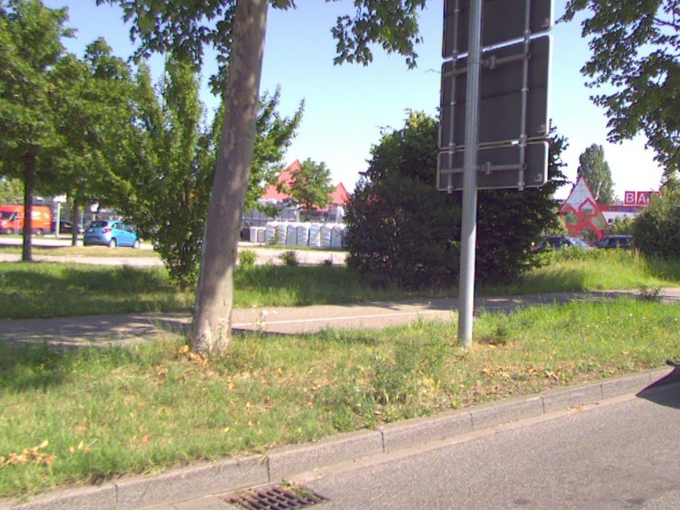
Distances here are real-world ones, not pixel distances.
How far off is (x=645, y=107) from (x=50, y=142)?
14.5 meters

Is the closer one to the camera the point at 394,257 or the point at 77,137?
the point at 394,257

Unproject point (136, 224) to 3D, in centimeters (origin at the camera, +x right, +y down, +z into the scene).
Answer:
(-413, -61, 1502)

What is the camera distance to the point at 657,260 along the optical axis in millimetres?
27366

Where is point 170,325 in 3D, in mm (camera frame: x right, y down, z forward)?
(-1506, 607, 6589)

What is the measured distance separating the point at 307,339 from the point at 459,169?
2.93 meters

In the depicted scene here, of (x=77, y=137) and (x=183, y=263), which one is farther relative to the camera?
(x=77, y=137)

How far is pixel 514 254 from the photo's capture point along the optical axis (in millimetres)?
19782

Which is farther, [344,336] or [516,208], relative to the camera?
[516,208]

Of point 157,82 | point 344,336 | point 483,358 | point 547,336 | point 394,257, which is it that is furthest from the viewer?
point 394,257

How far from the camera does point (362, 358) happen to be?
7858 mm

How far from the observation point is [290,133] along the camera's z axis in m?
14.9

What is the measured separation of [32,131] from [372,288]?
960cm

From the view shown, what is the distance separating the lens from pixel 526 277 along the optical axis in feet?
66.6

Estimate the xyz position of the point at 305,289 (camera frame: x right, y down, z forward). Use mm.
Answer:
(-785, 760, 16947)

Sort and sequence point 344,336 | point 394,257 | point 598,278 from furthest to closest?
point 598,278 > point 394,257 > point 344,336

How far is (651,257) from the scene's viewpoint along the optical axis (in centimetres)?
2851

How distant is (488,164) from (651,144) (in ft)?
40.4

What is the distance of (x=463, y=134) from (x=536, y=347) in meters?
2.80

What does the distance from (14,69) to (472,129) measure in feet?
51.9

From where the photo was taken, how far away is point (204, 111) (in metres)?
14.9

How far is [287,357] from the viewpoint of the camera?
7.68 metres

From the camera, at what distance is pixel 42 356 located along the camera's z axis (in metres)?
7.47
